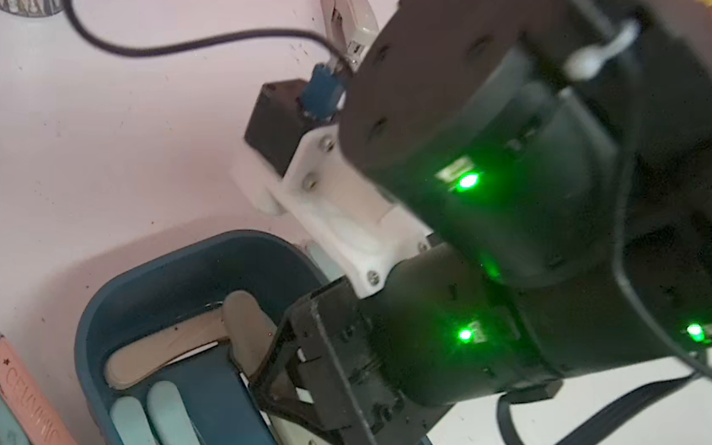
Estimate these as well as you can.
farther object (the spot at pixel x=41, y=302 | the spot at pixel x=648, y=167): The spot at pixel x=41, y=302.
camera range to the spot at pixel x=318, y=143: 8.9 in.
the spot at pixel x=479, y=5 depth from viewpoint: 5.2 in.
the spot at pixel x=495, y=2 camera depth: 5.1 in.
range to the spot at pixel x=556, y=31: 4.7 in.
